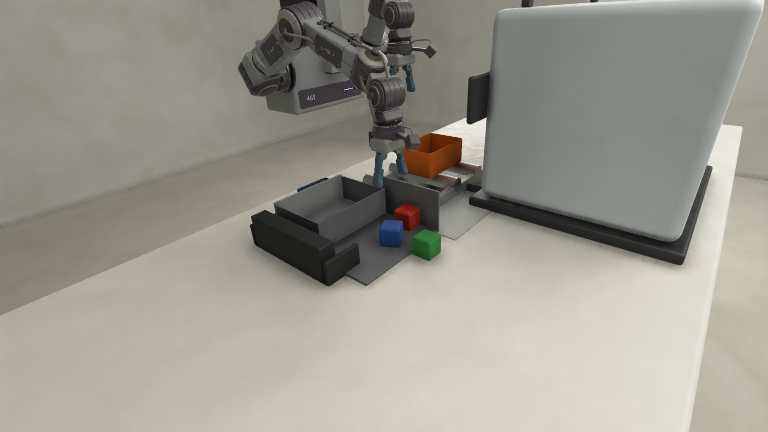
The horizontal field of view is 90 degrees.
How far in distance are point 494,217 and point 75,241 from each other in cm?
299.1

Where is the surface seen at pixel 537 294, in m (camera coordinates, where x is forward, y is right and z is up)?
(0.772, 0.309, -0.158)

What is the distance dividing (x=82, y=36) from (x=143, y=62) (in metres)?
0.444

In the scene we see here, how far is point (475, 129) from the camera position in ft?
6.013

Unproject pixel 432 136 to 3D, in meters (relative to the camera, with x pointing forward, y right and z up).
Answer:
(1.330, 0.169, 0.276)

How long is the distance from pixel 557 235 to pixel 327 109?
453.9cm

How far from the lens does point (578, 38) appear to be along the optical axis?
2.630 ft

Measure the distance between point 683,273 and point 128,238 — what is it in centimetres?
309.3

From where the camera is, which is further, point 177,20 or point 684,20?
point 177,20

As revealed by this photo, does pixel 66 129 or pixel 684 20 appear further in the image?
pixel 66 129

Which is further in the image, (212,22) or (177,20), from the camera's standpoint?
(212,22)

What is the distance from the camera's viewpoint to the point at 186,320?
757mm

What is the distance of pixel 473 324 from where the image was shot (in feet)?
2.322

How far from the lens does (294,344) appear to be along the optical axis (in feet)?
2.254

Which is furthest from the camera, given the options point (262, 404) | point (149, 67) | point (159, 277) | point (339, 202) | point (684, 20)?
point (149, 67)

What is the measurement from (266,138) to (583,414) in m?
4.472

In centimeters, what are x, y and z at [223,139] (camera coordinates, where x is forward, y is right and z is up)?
(412.3, -172.8, 82.4)

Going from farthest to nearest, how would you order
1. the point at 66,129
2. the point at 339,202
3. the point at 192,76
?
the point at 192,76 > the point at 66,129 > the point at 339,202

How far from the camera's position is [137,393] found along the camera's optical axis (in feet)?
2.010

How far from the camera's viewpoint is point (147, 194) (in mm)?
3398

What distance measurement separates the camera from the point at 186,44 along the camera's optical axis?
11.807 ft

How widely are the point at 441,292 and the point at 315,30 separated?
0.607 meters

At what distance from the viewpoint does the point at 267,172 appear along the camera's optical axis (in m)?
3.730
